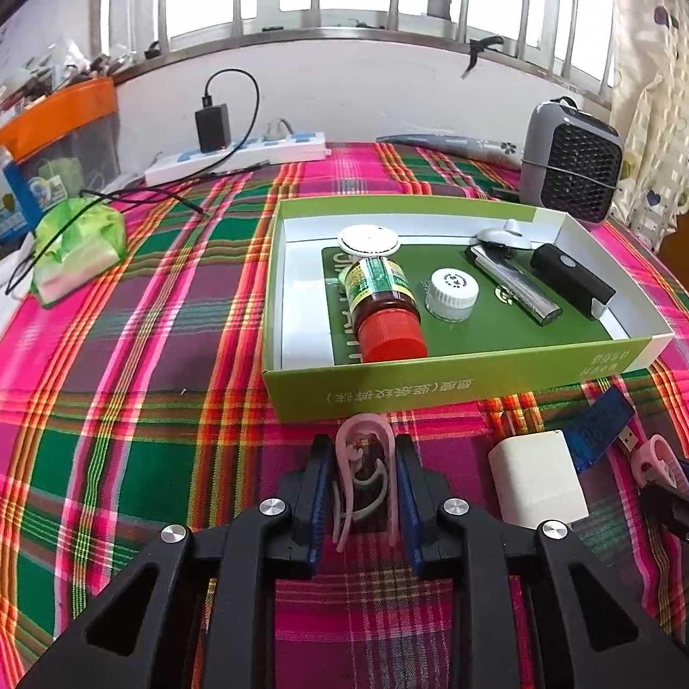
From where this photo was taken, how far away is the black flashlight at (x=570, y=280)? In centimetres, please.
18 cm.
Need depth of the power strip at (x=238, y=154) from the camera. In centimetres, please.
33 cm.
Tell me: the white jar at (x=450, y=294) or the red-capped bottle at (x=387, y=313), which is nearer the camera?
The red-capped bottle.
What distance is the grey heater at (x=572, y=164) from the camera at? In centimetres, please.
22 cm.
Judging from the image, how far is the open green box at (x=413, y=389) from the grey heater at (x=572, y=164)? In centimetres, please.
29 cm.
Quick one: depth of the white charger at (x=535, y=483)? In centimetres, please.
10 cm.
